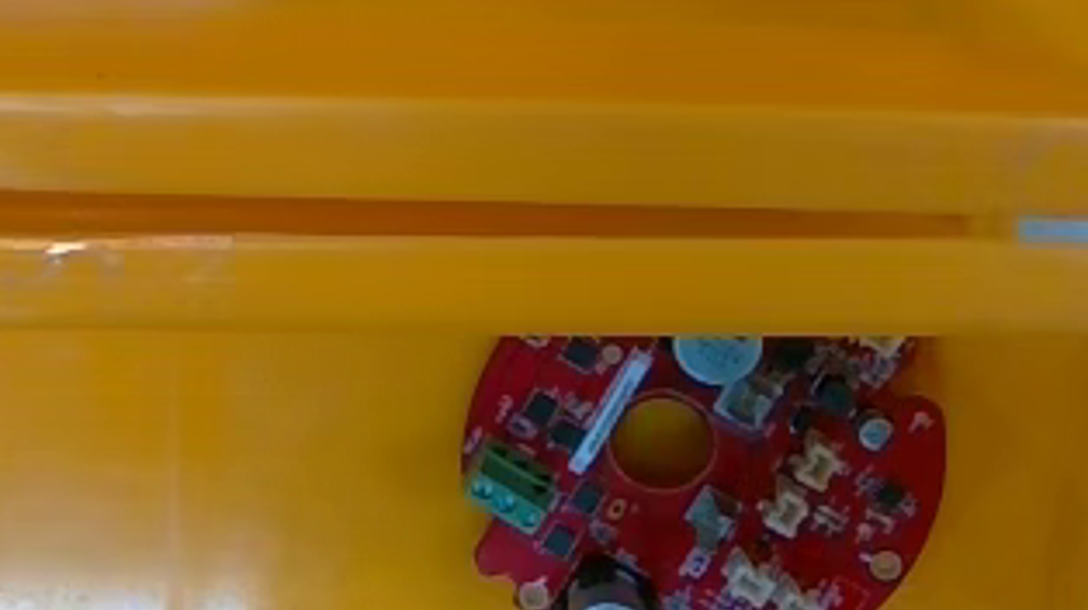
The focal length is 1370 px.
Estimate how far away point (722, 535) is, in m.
0.263
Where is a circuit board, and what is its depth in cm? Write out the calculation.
Pixel: (798, 497)
Endpoints: (486, 509), (937, 509)
Apparent span = 937 - 486 = 451 px
Actual span ~ 8.6 cm
Distance = focal length * actual span / apparent span = 1370 * 8.6 / 451 = 26.1 cm
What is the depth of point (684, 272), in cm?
19.2
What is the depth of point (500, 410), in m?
0.267
